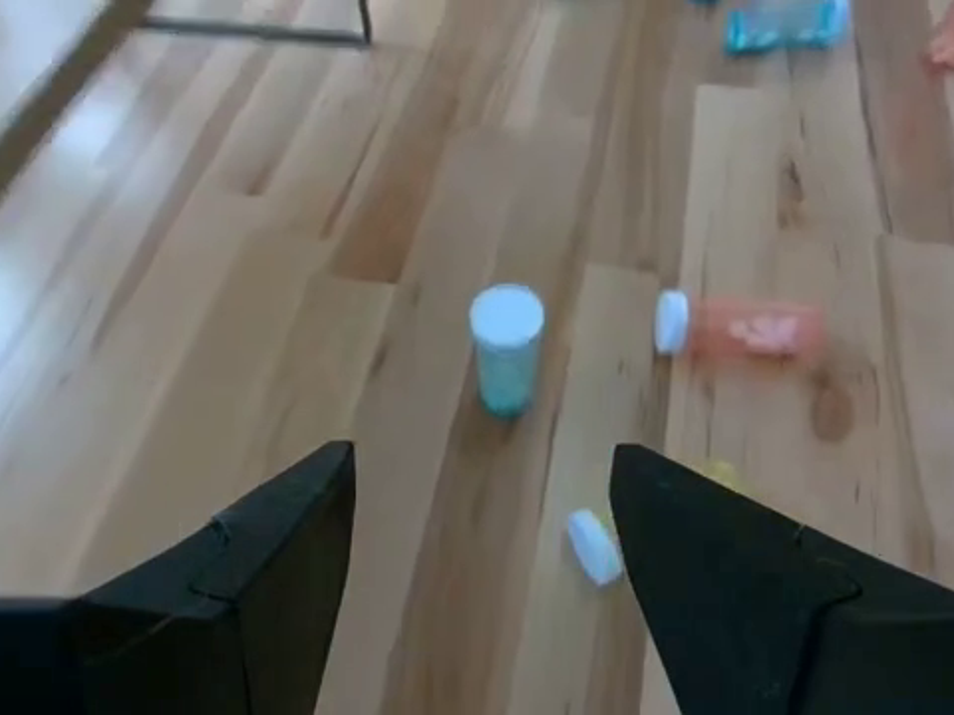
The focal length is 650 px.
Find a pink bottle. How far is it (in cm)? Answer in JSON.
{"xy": [714, 328], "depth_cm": 28.0}
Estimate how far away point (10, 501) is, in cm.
27.7
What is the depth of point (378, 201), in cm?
34.6
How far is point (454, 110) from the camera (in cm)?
37.7
